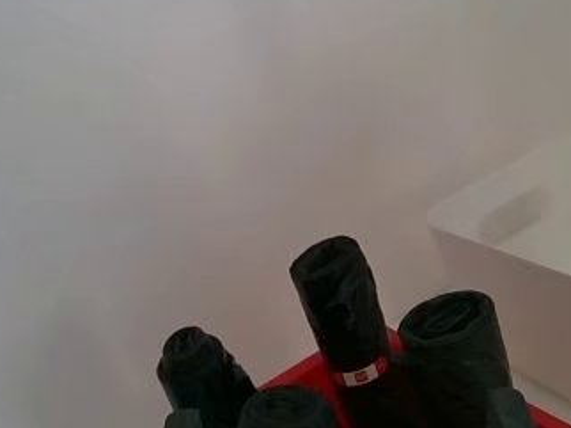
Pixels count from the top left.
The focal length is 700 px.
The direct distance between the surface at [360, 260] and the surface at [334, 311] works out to 1.4 inches.
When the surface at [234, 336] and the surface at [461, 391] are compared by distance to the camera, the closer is the surface at [461, 391].
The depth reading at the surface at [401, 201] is 24.1 inches.
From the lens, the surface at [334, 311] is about 15.4 inches away.
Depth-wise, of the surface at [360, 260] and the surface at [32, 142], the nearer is the surface at [360, 260].
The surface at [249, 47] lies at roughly 20.6 inches from the camera.
